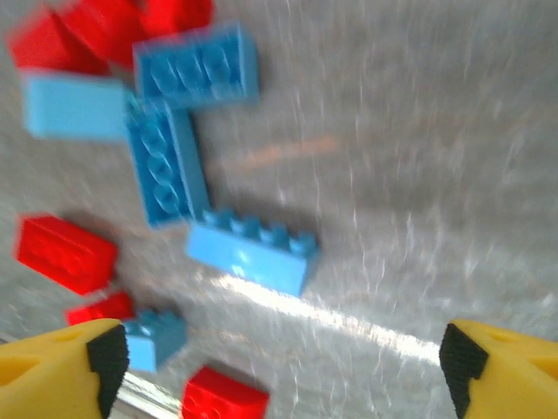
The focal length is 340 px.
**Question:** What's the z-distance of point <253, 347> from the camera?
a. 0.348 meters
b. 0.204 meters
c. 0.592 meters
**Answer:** b

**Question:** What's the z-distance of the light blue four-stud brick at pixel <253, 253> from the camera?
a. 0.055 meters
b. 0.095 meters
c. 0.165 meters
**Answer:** c

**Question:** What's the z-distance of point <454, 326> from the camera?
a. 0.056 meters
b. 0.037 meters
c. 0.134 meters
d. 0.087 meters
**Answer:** d

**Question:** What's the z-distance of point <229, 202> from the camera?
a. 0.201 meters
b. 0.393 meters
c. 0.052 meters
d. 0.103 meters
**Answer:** a

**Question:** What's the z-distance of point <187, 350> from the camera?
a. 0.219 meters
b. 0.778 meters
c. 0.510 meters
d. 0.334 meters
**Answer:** a

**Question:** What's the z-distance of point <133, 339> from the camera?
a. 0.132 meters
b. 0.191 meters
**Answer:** b

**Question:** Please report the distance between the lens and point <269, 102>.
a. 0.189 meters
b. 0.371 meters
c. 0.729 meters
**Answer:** a

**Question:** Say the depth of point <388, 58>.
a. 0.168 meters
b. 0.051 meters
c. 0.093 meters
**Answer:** a

